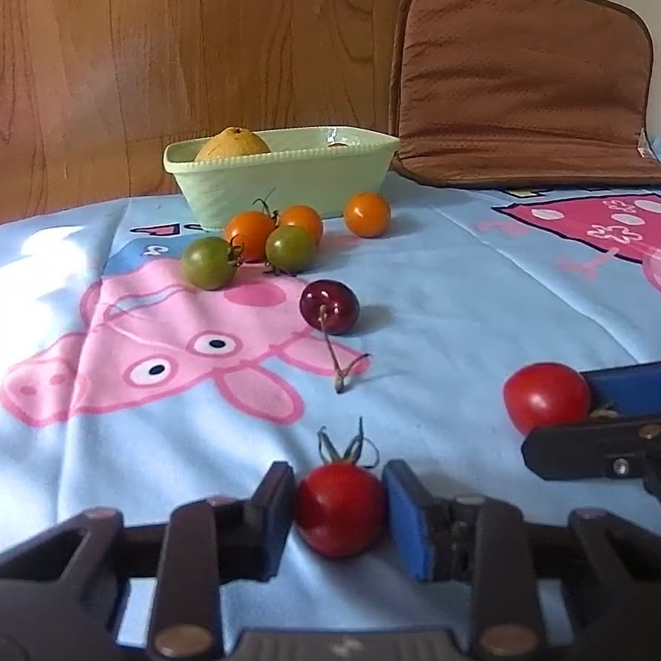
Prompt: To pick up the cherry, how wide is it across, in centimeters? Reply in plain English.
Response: Around 2.7 centimeters across.

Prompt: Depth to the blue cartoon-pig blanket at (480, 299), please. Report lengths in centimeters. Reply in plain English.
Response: Roughly 27.5 centimeters from the viewpoint.

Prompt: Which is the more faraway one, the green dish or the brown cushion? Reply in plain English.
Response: The more distant is the brown cushion.

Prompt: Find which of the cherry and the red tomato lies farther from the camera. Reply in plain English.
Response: It would be the cherry.

